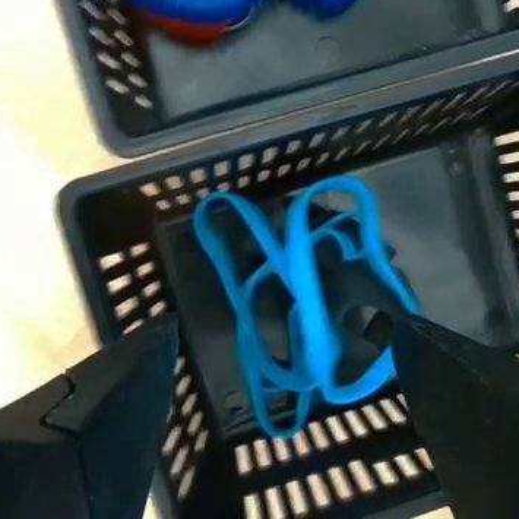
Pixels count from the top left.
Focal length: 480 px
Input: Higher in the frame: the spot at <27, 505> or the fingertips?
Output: the fingertips
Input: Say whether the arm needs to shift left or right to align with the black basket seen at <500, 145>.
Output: right
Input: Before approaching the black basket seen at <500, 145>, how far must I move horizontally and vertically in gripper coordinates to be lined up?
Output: right 80 millimeters, then up 32 millimeters
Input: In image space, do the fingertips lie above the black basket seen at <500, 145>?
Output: no
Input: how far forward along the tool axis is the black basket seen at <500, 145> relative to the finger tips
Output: 77 millimeters
